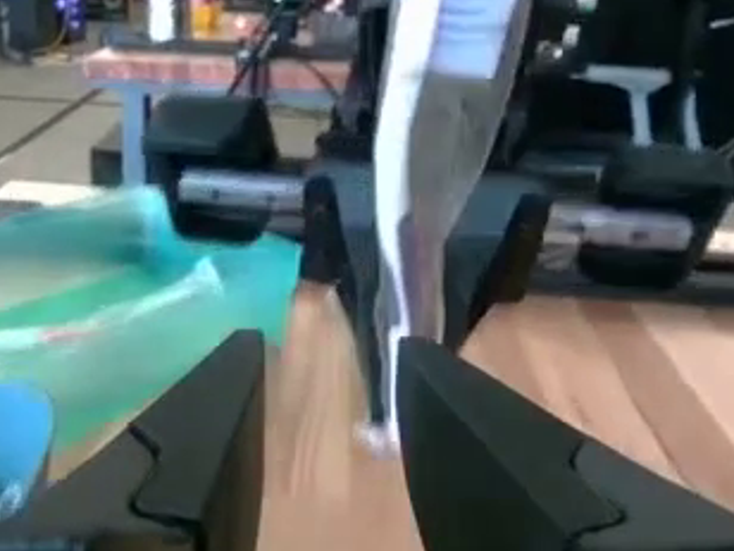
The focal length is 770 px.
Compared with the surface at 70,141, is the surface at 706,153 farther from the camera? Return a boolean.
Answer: False
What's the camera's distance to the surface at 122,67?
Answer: 159.7 centimetres.
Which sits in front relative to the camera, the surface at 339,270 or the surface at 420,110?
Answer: The surface at 420,110.
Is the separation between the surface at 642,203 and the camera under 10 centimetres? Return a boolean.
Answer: False
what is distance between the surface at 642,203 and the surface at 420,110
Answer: 15.6 centimetres.
